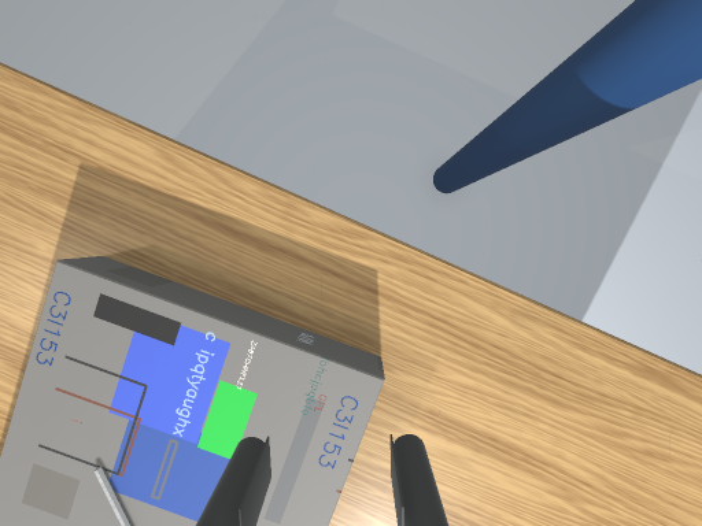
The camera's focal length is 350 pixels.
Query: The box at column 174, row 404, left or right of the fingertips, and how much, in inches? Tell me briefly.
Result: 3.7 inches left to line up with the box.
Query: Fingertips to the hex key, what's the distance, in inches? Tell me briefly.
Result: Around 6.8 inches, I'd say.
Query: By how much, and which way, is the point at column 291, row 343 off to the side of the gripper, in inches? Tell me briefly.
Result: Maybe 1.1 inches left.
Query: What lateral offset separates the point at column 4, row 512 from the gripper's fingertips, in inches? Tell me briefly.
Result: Close to 7.8 inches left.
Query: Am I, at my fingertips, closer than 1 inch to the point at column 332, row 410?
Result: No.
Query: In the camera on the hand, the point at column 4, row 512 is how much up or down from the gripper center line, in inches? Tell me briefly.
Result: About 3.8 inches down.
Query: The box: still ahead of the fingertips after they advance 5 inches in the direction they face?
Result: No.
